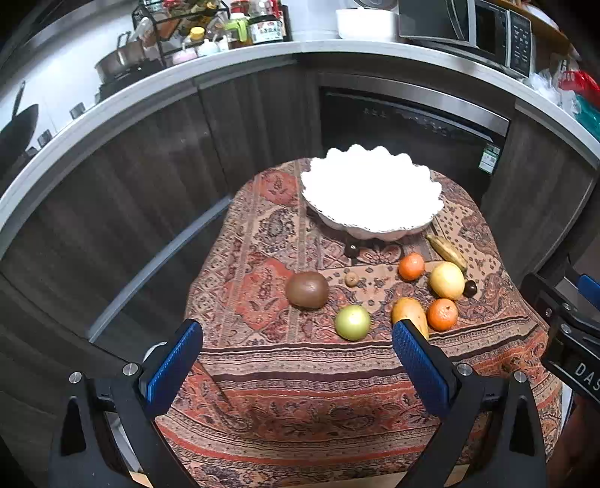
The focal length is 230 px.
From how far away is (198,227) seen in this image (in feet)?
1.920

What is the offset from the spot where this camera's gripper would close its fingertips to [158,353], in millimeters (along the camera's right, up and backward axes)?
(-56, -5, 56)

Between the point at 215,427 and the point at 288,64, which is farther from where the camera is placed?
the point at 288,64

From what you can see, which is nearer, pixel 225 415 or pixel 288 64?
pixel 225 415

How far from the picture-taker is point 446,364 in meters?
0.067

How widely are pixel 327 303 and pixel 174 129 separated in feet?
1.551

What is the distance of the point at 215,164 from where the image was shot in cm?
53.9

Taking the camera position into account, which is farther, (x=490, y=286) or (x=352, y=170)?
(x=352, y=170)

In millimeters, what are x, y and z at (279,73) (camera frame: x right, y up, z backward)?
(-52, 536, -523)

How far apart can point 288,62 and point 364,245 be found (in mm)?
599

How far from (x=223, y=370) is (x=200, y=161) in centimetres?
46.5

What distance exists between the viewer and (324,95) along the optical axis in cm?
62.3

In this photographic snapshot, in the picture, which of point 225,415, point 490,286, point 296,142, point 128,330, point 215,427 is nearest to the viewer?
point 215,427

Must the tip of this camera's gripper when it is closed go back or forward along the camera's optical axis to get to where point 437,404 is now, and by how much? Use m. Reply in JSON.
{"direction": "back", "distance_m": 0.072}

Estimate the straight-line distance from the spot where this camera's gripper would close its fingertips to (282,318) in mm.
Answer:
211

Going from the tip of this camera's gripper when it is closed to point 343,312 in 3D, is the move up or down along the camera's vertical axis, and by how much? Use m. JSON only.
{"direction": "down", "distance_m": 0.040}

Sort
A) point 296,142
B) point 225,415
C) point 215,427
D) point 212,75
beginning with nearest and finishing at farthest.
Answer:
1. point 215,427
2. point 225,415
3. point 212,75
4. point 296,142

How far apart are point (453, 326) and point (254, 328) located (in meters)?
0.306

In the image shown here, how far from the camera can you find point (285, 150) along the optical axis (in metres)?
0.720

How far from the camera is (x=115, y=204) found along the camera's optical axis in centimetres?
36.5

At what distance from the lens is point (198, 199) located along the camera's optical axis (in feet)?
1.805

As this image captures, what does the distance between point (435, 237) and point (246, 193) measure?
0.432 meters

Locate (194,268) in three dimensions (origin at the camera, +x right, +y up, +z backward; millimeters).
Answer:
(-303, -41, -633)

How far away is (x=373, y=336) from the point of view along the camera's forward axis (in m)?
0.297

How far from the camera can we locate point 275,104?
585mm

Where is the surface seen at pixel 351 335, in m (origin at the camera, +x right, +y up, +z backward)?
(0.071, -0.104, -0.280)

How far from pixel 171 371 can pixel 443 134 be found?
718 millimetres
